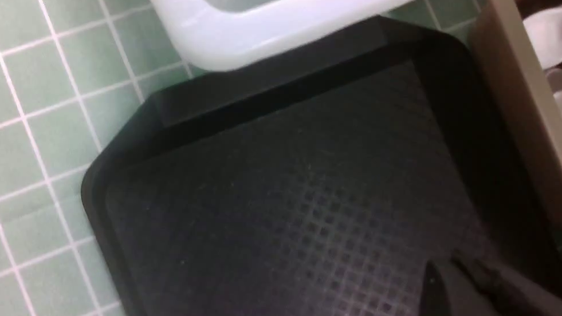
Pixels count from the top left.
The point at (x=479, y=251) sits 15.7 in from the camera.
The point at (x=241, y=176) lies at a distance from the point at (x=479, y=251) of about 7.4 in.
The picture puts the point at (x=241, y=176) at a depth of 14.8 in.
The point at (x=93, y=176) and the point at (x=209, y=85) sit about 4.0 in from each other.
